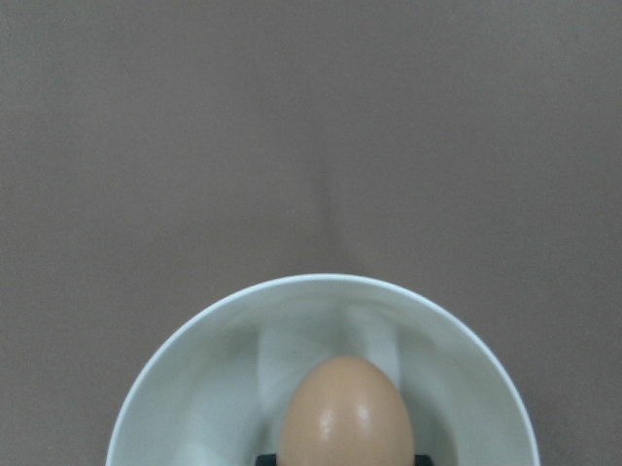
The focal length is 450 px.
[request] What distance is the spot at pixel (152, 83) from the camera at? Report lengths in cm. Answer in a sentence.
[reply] The camera is 17.6 cm from the spot at pixel (152, 83).
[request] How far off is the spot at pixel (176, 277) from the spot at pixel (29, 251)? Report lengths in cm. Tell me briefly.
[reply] Roughly 5.7 cm.
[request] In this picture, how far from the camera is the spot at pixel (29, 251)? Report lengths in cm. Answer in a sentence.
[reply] I'd say 17.3 cm.
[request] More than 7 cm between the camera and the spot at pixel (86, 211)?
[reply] yep
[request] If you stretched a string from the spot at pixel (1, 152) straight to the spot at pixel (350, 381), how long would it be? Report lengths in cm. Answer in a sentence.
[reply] It comes to 15.7 cm.
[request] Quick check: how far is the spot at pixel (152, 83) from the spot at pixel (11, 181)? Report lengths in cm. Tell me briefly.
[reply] Around 6.6 cm, point to point.
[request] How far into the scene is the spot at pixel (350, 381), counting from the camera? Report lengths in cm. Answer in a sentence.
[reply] It's 14.1 cm away.
